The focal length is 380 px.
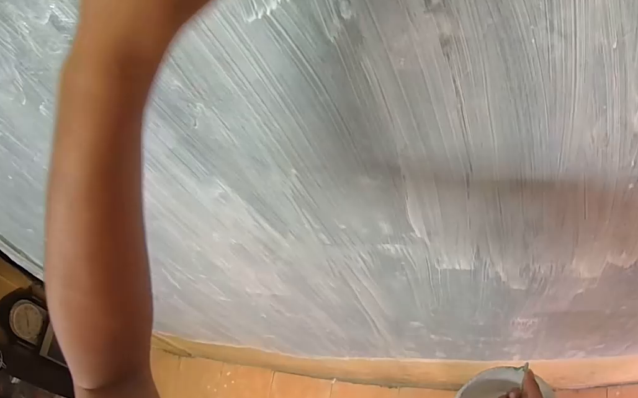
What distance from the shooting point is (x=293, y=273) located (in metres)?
0.703

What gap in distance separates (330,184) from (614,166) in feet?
1.106

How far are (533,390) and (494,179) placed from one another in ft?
0.899

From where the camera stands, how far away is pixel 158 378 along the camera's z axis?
5.959ft

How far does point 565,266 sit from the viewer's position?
500mm

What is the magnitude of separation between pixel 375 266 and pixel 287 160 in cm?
26.6

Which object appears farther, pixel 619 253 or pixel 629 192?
pixel 619 253

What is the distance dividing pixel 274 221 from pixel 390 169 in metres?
0.211

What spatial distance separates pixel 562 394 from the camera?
1.178 meters

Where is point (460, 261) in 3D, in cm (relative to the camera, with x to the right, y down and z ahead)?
(21.5, 9.3, 55.0)

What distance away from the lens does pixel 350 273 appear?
658 mm

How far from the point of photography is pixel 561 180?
365mm

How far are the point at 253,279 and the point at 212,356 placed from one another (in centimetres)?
118.8

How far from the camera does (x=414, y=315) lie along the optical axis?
76.9 centimetres

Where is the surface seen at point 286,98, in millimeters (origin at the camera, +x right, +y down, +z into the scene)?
(-33, -100, 372)

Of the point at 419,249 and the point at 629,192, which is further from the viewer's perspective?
the point at 419,249

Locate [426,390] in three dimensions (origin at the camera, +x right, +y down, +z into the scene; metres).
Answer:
(0.434, 0.785, 1.381)

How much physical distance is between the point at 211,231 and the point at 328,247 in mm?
200

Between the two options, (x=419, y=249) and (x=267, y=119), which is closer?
(x=267, y=119)

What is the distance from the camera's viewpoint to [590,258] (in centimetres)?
46.9

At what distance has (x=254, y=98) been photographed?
378mm
